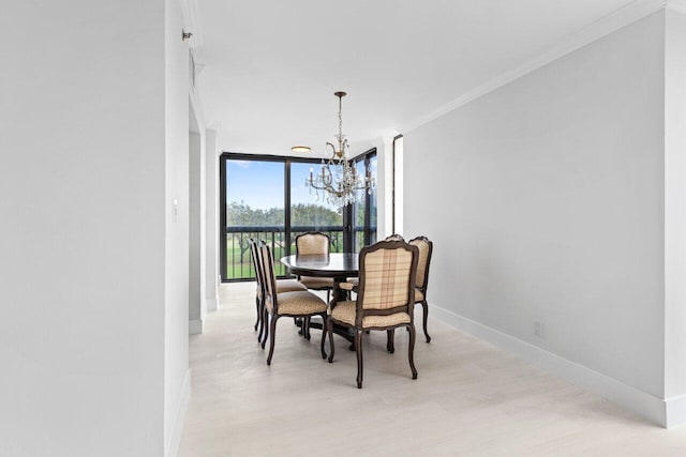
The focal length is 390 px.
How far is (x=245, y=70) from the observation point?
338 centimetres

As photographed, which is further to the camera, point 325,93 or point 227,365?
point 325,93

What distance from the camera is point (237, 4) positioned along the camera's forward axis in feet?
7.83

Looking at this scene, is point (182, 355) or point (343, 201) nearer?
point (182, 355)

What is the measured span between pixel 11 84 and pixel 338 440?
2.22 m

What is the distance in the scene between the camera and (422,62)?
3234mm

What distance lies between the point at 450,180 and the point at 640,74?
211cm

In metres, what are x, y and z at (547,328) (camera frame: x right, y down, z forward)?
(1.63, 0.80, 3.11)

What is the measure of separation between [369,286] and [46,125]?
2056 millimetres

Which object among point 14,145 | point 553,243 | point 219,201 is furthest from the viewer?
point 219,201

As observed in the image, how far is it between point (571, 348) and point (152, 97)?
3151mm

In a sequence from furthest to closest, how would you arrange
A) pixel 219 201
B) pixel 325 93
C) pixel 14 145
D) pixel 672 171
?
pixel 219 201, pixel 325 93, pixel 672 171, pixel 14 145

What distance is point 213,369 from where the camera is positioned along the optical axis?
3.07 meters

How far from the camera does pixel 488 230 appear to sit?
379 cm

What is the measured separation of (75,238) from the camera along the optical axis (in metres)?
1.59

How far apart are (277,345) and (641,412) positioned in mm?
2792

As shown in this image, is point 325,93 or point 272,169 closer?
point 325,93

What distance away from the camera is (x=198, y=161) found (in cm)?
423

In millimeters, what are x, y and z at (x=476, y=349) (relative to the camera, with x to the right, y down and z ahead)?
(1225, 1112, 3570)

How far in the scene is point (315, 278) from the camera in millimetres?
4758

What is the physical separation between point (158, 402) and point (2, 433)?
58 cm

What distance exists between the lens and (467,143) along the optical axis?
4.09 m

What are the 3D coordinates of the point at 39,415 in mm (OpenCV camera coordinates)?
(-1222, 754, 1563)
